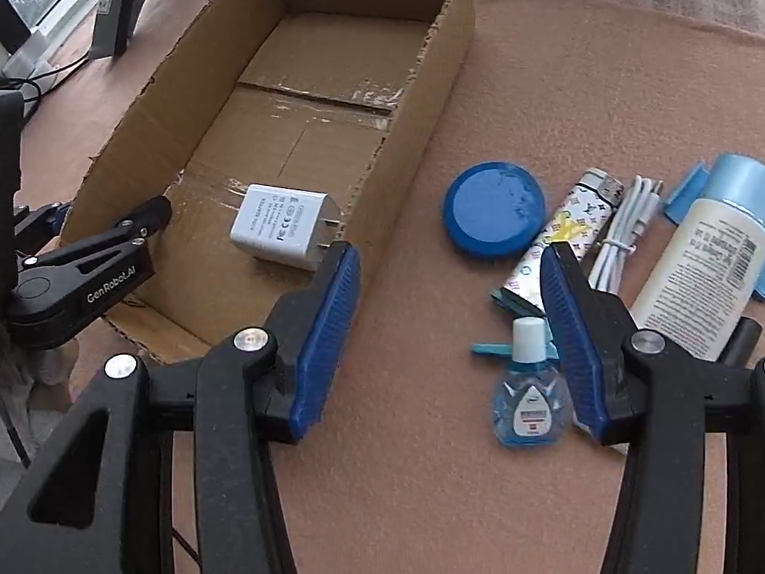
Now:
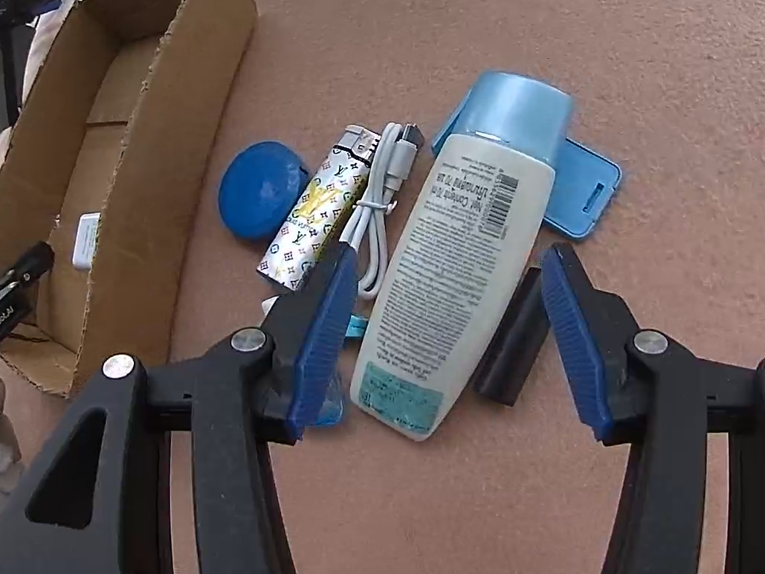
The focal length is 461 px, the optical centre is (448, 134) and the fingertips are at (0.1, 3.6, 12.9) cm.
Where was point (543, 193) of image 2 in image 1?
[763, 259]
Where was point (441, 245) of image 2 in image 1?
[697, 288]
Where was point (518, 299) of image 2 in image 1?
[732, 340]
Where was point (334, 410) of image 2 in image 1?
[540, 427]
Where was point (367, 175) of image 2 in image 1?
[612, 217]
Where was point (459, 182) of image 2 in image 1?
[715, 239]
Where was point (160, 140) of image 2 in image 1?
[408, 136]
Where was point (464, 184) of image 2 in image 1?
[719, 242]
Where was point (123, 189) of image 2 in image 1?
[373, 180]
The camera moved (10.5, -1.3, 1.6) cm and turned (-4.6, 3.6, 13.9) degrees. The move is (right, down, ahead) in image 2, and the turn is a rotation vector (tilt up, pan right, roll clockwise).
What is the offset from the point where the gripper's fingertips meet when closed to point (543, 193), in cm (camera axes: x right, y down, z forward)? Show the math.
Match in image 1: (763, 259)
Lens distortion: too large to triangulate
Depth ≈ 16.1 cm
Right of the camera = (x - centre x) · depth / focal length = (543 - 448) · 16.1 / 461 = 3.3 cm
Down from the camera = (y - centre y) · depth / focal length = (193 - 134) · 16.1 / 461 = 2.1 cm
Offset = (right, down, depth) - fingertips = (3.3, 2.1, 16.1) - (0.1, 3.6, 12.9) = (3.2, -1.5, 3.2) cm
Between the fingers? no
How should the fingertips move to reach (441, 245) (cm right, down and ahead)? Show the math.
Match in image 1: (697, 288)
Lens distortion: too large to triangulate
Depth ≈ 15.3 cm
Right of the camera = (x - centre x) · depth / focal length = (441 - 448) · 15.3 / 461 = -0.2 cm
Down from the camera = (y - centre y) · depth / focal length = (245 - 134) · 15.3 / 461 = 3.7 cm
Offset = (right, down, depth) - fingertips = (-0.2, 3.7, 15.3) - (0.1, 3.6, 12.9) = (-0.3, 0.1, 2.4) cm
Between the fingers? no
